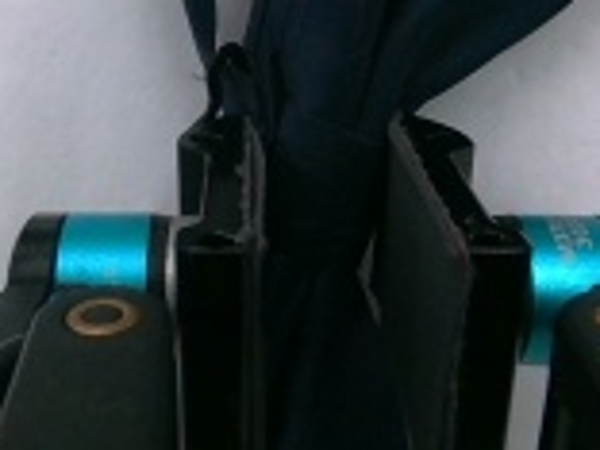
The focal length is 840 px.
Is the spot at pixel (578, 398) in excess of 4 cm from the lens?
yep
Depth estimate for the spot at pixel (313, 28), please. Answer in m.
0.092 m
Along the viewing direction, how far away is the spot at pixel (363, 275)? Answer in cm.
9.8 cm
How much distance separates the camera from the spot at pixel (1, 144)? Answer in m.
0.121 m
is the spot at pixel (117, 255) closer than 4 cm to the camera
nope
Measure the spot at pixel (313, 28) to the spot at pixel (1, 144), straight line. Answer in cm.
5.5 cm
